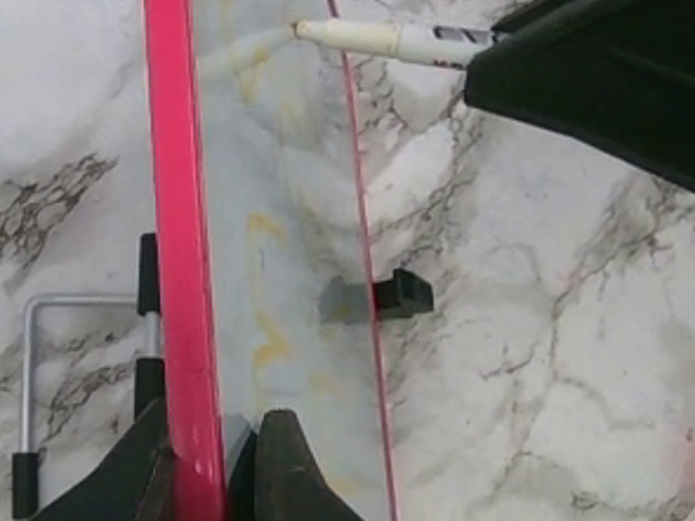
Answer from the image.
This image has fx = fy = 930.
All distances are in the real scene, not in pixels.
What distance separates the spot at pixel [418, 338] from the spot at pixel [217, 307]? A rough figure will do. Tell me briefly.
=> About 31 cm apart.
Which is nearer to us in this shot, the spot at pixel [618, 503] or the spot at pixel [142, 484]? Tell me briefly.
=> Going with the spot at pixel [142, 484].
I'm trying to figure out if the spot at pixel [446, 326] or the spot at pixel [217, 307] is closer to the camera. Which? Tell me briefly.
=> I'd say the spot at pixel [217, 307].
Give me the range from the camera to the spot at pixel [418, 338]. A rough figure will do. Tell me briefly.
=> Roughly 42 cm.
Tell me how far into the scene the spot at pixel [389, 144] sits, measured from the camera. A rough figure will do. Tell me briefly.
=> About 45 cm.
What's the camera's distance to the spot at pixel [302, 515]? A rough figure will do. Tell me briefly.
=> Its depth is about 10 cm.
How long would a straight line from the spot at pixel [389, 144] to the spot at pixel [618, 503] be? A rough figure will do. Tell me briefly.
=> Roughly 20 cm.
